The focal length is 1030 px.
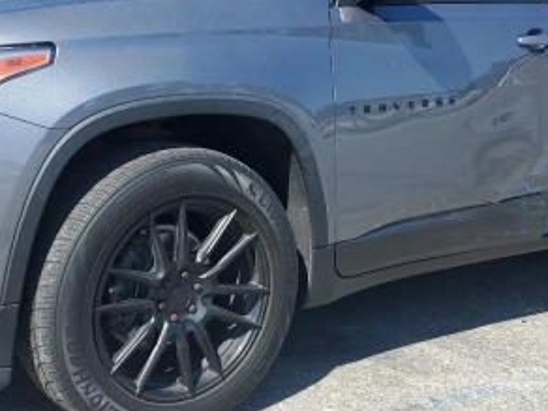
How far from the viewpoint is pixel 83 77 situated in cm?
273

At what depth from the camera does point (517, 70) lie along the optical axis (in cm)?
377

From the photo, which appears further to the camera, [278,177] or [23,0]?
[278,177]

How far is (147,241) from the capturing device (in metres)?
3.00

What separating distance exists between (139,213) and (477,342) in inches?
72.8

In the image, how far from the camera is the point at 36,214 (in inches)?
106

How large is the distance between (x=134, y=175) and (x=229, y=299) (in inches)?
23.0

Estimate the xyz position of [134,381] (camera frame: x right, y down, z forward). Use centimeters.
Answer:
(-41, 51, 297)

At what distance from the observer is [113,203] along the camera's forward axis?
2821 millimetres

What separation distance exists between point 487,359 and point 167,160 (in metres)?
1.69

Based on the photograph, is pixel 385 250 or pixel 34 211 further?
pixel 385 250

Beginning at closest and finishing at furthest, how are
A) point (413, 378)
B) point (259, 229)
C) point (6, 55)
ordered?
1. point (6, 55)
2. point (259, 229)
3. point (413, 378)

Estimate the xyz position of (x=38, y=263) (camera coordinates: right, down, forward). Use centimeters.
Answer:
(-64, 16, 279)

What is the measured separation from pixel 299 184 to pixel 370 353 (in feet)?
3.28

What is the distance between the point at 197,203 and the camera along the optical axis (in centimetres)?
303

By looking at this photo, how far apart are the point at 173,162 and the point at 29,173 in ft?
1.53

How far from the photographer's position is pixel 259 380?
3.25 m

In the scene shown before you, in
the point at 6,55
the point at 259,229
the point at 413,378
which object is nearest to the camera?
the point at 6,55

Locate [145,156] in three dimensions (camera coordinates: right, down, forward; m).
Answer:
(-0.37, -0.14, 2.94)

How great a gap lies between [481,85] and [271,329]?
3.88 ft

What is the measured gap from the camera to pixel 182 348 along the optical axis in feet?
9.98

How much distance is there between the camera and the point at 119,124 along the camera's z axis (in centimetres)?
281

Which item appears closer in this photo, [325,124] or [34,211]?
[34,211]
